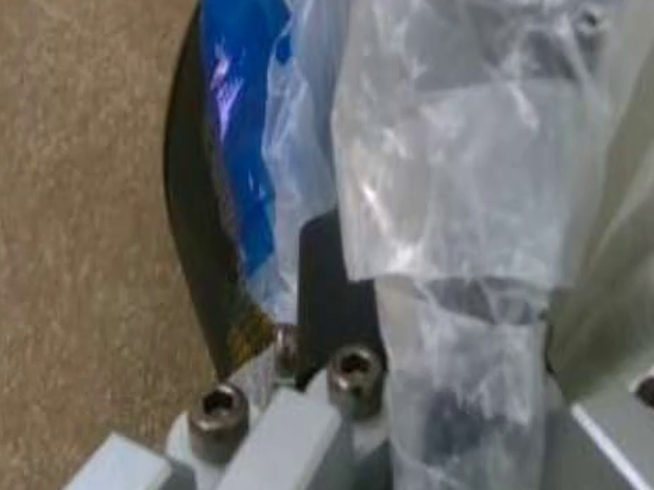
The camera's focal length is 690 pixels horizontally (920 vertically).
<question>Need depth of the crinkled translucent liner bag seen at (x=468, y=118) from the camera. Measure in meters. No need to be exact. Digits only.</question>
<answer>0.09</answer>
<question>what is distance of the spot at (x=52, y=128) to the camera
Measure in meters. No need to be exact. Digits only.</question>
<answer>0.35</answer>
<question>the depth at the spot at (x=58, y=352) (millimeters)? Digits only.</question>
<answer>327</answer>
